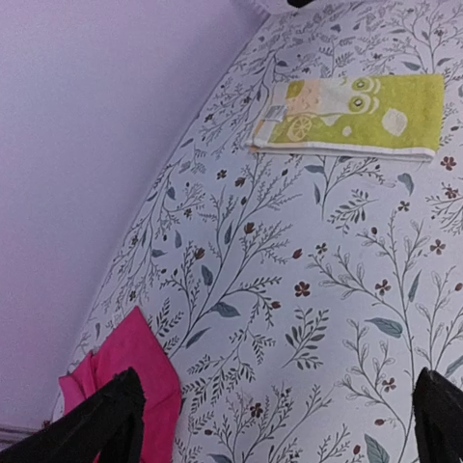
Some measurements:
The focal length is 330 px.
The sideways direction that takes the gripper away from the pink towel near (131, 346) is right.
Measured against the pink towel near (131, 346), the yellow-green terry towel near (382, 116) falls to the right in the image.
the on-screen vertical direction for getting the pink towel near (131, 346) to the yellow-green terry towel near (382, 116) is up
